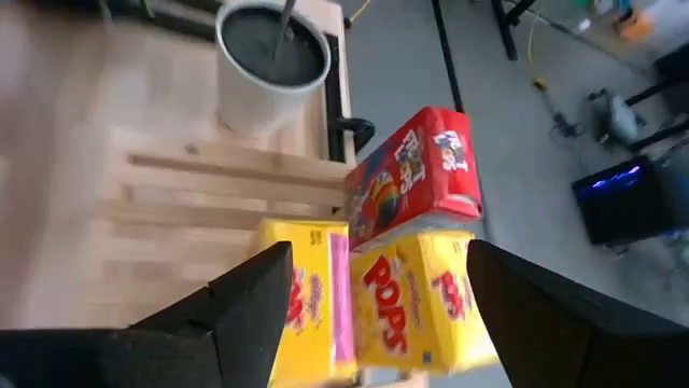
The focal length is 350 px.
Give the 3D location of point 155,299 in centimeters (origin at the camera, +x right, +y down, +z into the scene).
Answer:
(-12.6, 6.8, 22.4)

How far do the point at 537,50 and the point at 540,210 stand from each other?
1602mm

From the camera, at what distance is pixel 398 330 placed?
19.9 centimetres

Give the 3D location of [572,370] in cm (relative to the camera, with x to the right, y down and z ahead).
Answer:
(4.0, 3.2, 6.3)

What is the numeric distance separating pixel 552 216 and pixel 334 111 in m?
2.071

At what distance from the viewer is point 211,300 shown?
0.067 metres

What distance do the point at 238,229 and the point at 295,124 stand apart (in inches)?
11.61

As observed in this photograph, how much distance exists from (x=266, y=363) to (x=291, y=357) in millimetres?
53

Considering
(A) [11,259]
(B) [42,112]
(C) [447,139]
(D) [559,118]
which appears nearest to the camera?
(C) [447,139]

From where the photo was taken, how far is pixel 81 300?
20.7 centimetres

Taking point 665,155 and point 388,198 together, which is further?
point 665,155

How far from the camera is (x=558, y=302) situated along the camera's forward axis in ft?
0.219

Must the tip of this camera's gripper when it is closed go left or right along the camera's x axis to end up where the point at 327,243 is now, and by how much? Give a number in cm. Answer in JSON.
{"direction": "left", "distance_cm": 2.0}

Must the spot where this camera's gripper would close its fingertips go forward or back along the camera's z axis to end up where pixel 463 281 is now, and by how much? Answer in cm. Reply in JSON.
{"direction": "forward", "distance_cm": 7.5}

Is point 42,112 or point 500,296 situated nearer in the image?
point 500,296

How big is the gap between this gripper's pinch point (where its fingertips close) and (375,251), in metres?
0.119

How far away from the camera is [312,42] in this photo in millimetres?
437

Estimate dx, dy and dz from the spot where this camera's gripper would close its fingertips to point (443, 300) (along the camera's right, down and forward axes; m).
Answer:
(0.037, 0.036, 0.069)

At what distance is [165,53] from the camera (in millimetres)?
477

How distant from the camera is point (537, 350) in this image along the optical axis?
7.3 cm

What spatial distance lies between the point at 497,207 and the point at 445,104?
681 mm

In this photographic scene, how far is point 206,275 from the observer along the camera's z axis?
243 millimetres

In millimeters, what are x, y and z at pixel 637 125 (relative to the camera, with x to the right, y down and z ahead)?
(2405, -576, 2892)

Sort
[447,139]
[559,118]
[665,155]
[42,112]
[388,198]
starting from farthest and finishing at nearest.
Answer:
[559,118] → [665,155] → [42,112] → [388,198] → [447,139]

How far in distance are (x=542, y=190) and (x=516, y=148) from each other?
312 mm

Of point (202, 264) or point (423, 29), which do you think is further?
point (423, 29)

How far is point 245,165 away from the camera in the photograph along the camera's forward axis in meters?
0.288
